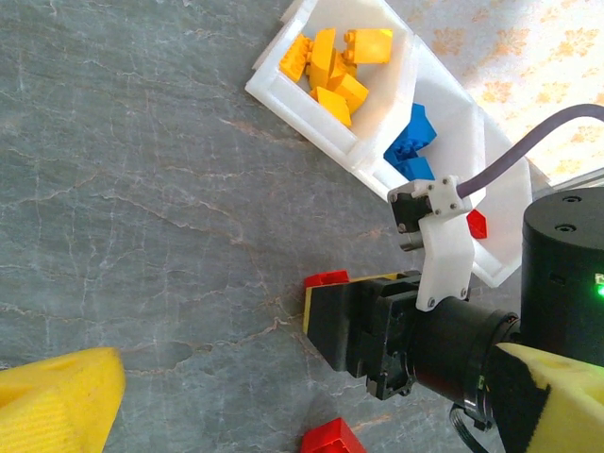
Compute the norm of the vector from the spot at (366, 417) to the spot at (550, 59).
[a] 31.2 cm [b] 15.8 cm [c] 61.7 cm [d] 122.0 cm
[c]
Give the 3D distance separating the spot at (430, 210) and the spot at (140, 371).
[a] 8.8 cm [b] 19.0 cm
[b]
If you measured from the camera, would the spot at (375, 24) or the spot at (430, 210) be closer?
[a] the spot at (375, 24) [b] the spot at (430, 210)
[b]
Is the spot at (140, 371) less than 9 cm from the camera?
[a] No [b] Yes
[a]
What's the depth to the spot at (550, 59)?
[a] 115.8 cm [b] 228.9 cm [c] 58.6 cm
[c]
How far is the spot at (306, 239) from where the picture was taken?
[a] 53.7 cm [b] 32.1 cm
[b]
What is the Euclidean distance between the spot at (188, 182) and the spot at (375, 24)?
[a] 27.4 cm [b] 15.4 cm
[a]
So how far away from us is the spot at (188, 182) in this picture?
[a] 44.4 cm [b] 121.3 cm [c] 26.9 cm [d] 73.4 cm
[c]
